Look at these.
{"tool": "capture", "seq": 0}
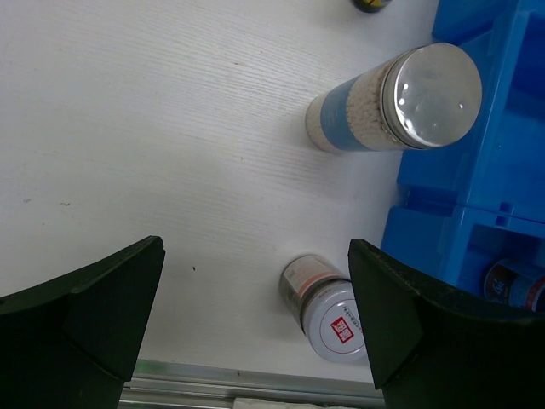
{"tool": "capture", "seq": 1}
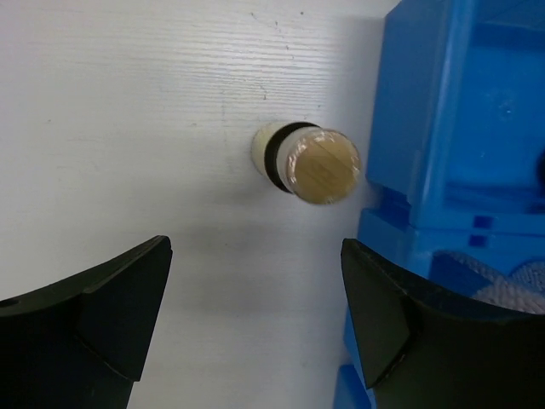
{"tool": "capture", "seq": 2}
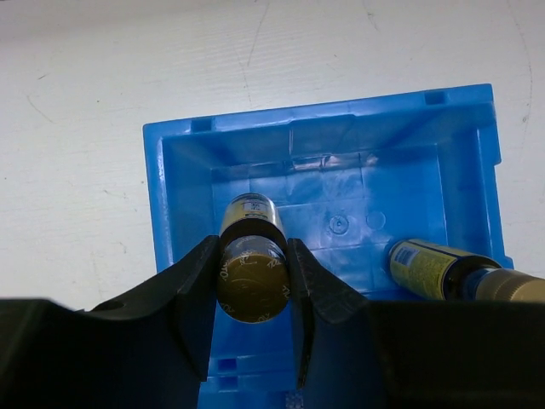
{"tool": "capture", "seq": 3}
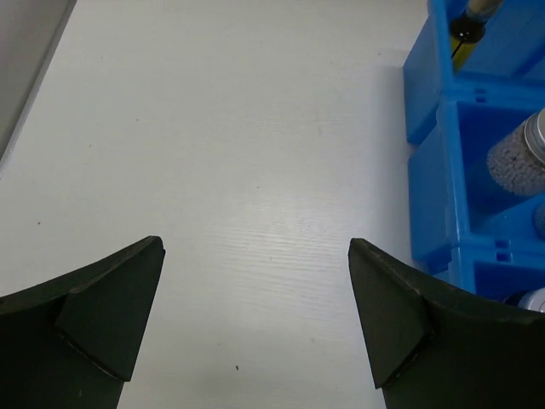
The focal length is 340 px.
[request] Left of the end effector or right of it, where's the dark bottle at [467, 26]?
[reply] Hmm, right.
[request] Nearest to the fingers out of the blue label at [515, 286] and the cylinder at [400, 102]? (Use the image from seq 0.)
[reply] The nearer one: the cylinder.
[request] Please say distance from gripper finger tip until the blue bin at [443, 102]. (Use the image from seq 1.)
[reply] That's about 4.5in.
